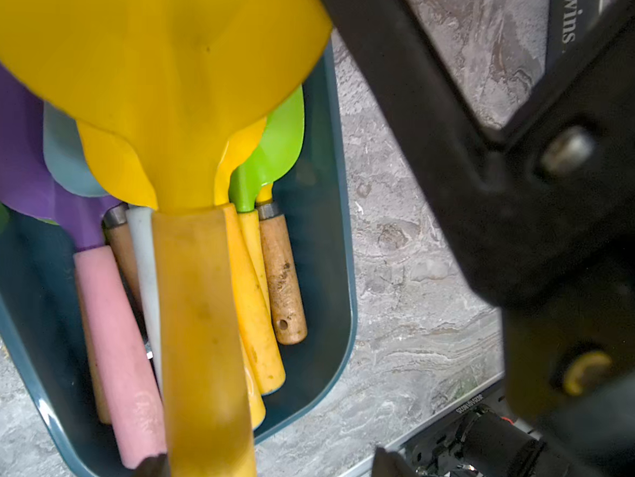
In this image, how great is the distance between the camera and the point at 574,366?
0.193 ft

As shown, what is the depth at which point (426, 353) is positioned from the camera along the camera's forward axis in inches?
15.01

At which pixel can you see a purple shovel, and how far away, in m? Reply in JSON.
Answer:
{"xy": [2, 142], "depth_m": 0.132}

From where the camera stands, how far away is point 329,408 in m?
0.317

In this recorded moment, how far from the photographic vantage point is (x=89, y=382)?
6.95 inches

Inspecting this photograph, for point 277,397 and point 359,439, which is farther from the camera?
point 359,439

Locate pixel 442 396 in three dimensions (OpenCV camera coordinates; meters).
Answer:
(0.135, 0.165, 0.414)

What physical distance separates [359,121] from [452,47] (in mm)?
109

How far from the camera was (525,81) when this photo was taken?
1.256 feet

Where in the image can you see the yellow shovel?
(178, 164)

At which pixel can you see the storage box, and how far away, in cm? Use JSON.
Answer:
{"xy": [331, 294], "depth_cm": 22.5}

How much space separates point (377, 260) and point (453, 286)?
0.113 meters

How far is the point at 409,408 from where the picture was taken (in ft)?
1.258

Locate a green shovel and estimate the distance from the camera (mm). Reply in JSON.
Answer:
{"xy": [276, 142], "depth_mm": 195}

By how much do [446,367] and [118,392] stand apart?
34.7 cm

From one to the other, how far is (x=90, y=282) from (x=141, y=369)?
4.6cm

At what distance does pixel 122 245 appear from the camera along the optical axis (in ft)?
0.553

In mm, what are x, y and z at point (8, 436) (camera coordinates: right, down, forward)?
(-173, 103, 177)

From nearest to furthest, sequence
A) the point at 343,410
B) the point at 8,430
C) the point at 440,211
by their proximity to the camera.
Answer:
the point at 440,211 < the point at 8,430 < the point at 343,410

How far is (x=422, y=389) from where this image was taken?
389mm

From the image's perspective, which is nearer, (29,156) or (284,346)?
(29,156)
